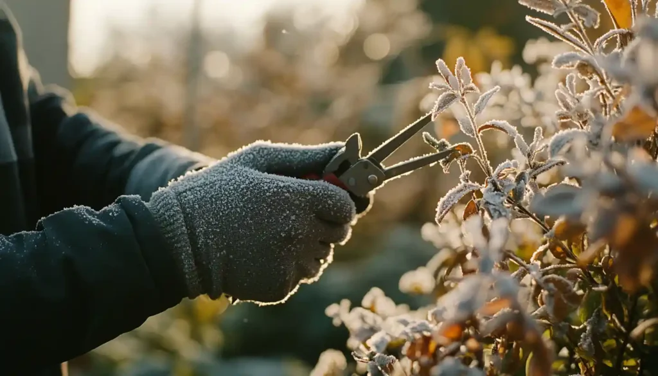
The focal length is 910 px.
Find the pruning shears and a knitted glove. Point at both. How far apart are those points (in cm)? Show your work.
Pruning shears: pixel (372, 165), depth ~ 78.0 cm
Knitted glove: pixel (256, 220), depth ~ 76.3 cm
Gap across the image ~ 10.8 cm
Depth gap = 78.0 - 76.3 = 1.7 cm
Total distance = sqrt(gap across the image**2 + depth gap**2) = sqrt(10.8**2 + 1.7**2) = 10.9 cm
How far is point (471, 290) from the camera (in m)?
0.491
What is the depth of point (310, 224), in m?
0.773
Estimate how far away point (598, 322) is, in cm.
60.2
